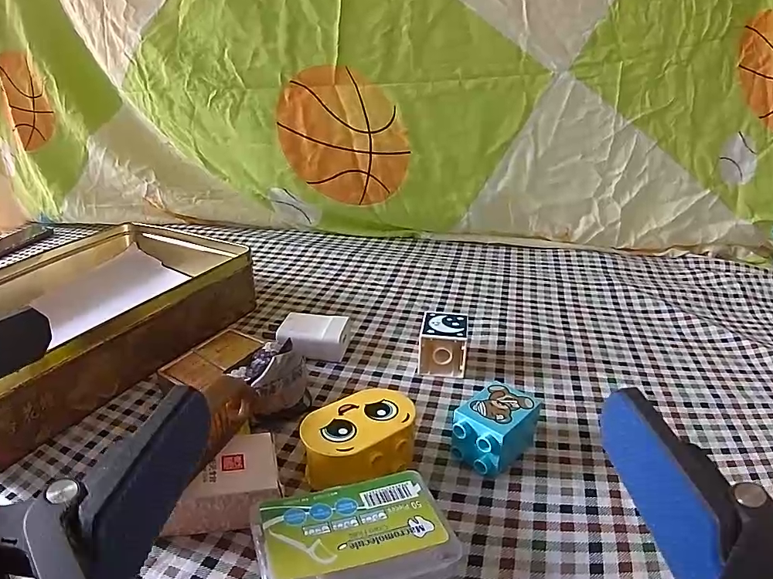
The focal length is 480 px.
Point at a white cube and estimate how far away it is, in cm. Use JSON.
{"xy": [444, 344], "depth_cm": 30.8}
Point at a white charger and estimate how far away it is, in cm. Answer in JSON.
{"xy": [314, 334], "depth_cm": 32.0}
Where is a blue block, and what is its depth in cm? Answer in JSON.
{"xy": [495, 425], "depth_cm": 22.1}
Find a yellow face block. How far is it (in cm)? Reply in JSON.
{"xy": [357, 437], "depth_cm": 21.0}
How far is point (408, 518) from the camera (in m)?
0.170
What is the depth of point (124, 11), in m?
0.472
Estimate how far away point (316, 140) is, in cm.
51.8
